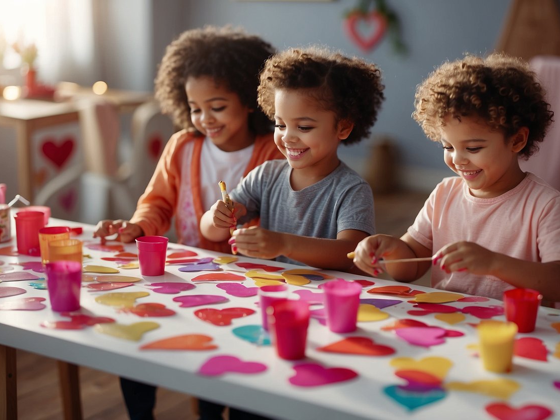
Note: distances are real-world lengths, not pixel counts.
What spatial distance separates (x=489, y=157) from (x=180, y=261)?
2.21 ft

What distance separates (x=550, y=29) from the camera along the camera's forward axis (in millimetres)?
4098

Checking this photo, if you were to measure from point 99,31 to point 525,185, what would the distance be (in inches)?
164

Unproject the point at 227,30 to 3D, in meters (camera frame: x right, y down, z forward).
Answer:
(-0.15, -0.53, 2.01)

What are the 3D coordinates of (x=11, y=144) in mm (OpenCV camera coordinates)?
(-1472, -361, 3752)

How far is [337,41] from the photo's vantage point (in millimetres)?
4871

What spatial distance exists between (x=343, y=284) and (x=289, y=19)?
4.17 m

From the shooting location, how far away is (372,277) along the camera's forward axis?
4.61 feet

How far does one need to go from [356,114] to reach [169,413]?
106 centimetres

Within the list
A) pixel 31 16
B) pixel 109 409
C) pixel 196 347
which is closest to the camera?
pixel 196 347

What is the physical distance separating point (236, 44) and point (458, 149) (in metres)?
0.78

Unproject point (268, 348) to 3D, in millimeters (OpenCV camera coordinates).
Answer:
(-16, 205, 1015)

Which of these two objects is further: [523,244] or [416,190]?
[416,190]

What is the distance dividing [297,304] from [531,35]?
3657 mm

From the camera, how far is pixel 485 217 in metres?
1.46

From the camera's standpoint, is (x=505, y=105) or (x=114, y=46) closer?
(x=505, y=105)

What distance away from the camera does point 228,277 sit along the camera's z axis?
53.5 inches

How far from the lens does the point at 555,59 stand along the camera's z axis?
3879 mm

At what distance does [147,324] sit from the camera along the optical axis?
109cm

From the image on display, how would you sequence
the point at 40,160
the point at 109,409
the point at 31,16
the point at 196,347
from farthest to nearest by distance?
the point at 31,16 → the point at 40,160 → the point at 109,409 → the point at 196,347

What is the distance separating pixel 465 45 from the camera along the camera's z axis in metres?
4.47

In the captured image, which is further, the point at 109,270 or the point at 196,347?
the point at 109,270

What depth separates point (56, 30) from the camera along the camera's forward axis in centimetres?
453
